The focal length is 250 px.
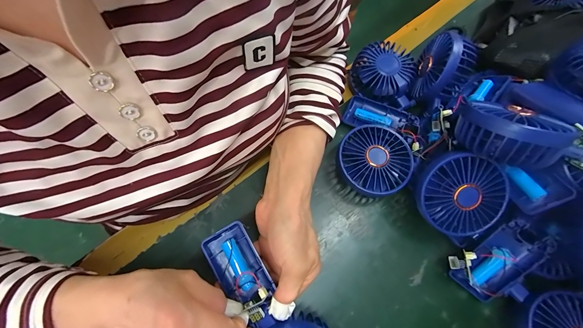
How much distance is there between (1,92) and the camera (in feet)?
0.422

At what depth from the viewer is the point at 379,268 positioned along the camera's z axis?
0.292 meters

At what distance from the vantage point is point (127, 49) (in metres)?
0.141

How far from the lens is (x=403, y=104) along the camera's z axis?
341 millimetres

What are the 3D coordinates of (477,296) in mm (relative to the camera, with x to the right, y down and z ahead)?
(199, 142, 268)

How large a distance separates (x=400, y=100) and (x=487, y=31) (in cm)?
23.0

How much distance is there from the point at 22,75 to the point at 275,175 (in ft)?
0.586

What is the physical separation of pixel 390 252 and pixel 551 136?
18.5 cm

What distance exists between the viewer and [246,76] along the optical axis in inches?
7.45

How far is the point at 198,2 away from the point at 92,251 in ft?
0.971

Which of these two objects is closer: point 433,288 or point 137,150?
point 137,150

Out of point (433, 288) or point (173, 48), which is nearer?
point (173, 48)

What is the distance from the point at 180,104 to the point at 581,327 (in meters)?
0.406

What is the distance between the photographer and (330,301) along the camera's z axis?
27.6 centimetres

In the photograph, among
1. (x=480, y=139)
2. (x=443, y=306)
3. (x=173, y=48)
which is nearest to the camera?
(x=173, y=48)

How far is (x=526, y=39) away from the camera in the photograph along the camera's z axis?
0.347 m

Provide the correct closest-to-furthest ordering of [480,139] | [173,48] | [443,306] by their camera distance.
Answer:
[173,48] → [480,139] → [443,306]

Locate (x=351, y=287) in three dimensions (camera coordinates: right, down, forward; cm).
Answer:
(6.8, 13.9, 28.1)

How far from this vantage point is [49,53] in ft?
0.430

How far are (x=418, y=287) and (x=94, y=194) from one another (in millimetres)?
329

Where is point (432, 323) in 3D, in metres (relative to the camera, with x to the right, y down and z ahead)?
(0.153, 0.173, 0.270)

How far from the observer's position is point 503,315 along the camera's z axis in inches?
10.67

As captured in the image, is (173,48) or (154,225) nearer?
(173,48)
